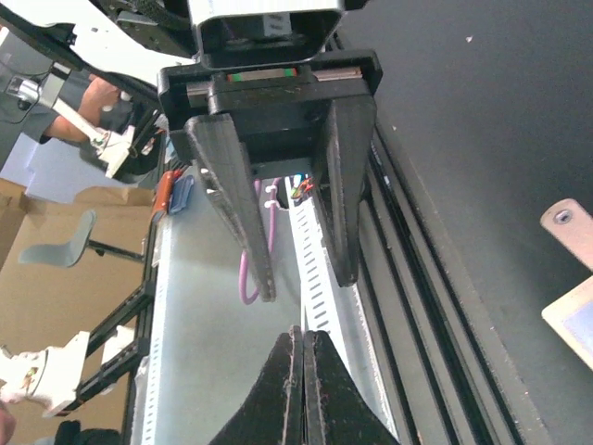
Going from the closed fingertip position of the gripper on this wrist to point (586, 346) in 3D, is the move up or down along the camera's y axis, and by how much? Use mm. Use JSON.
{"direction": "down", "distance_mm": 40}

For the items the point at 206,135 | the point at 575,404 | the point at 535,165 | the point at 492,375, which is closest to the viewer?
the point at 206,135

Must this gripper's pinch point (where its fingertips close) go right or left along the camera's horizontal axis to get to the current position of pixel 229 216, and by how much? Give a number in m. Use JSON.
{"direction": "left", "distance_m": 0.030}

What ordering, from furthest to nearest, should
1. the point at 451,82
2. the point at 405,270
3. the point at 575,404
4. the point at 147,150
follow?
the point at 147,150, the point at 451,82, the point at 405,270, the point at 575,404

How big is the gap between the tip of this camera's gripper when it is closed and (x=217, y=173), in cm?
7.9

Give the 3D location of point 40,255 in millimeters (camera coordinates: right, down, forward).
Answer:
(-1537, 193, 2184)

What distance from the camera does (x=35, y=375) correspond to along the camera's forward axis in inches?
28.85

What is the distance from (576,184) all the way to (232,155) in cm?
25.1

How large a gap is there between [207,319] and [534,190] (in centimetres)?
45.4

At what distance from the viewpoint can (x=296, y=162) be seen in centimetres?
19.9

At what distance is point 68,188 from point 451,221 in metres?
3.120

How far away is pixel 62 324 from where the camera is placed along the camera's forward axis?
2.151m

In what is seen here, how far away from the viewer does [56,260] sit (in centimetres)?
214.0

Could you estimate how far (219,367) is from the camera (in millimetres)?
487

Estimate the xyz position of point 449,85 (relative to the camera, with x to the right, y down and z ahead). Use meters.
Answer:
(0.161, -0.142, 0.370)

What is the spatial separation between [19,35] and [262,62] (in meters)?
0.385

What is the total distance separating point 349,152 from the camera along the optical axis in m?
0.154

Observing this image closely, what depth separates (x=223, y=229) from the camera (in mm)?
614

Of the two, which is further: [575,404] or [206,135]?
[575,404]

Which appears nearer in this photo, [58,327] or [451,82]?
[451,82]

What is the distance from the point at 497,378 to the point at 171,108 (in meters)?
0.267

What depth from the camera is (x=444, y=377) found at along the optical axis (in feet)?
0.894

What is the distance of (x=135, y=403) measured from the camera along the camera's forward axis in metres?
0.620

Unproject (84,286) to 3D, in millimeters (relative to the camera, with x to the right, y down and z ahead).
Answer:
(-1356, 406, 2346)

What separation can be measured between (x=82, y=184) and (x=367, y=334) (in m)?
3.082

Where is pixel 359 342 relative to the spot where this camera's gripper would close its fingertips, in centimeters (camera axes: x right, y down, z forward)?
(6.1, 7.9, 24.6)

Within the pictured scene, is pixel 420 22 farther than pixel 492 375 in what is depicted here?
Yes
